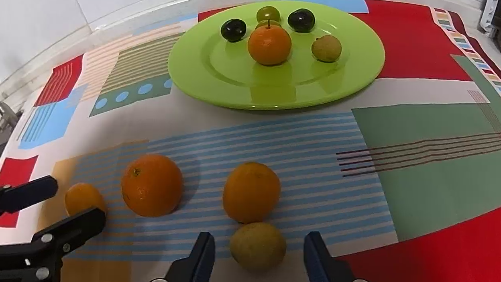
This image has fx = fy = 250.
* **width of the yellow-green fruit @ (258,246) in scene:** 2.8 cm
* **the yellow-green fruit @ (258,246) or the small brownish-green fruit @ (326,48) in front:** the yellow-green fruit
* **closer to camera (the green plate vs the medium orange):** the medium orange
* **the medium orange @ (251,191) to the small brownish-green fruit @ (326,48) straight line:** 15.3 cm
